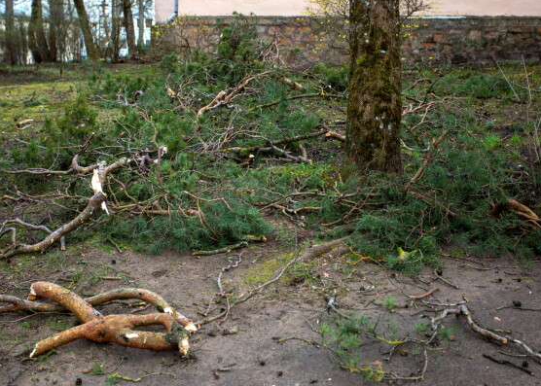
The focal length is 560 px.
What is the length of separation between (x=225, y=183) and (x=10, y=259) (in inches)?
77.3

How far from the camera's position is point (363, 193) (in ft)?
16.5

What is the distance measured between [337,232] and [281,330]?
1.49 meters

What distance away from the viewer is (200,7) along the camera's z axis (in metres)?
12.1

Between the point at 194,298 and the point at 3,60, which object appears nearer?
the point at 194,298

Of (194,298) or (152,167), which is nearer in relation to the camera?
(194,298)

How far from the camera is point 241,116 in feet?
23.4

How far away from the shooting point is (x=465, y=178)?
514cm

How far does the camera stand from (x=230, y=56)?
8379mm

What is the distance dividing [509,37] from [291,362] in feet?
33.6

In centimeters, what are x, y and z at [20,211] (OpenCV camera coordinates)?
(-249, 18, 559)

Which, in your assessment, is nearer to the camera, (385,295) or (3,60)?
(385,295)

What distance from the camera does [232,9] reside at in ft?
39.7

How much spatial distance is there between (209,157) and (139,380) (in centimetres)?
334

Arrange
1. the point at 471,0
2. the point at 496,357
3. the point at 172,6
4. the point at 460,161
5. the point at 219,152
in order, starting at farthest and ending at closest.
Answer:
the point at 172,6, the point at 471,0, the point at 219,152, the point at 460,161, the point at 496,357

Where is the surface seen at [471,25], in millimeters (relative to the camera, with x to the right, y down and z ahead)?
(4052, -3378, 11414)

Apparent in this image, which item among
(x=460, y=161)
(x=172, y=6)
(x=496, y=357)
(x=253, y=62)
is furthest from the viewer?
(x=172, y=6)

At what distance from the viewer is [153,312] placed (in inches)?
147

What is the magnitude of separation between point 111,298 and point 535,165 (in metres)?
4.05

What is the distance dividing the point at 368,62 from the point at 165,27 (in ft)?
27.5

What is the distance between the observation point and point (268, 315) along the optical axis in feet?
12.2

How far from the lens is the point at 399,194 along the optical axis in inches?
196

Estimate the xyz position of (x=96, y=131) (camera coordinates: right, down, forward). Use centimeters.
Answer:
(-198, -70, 638)
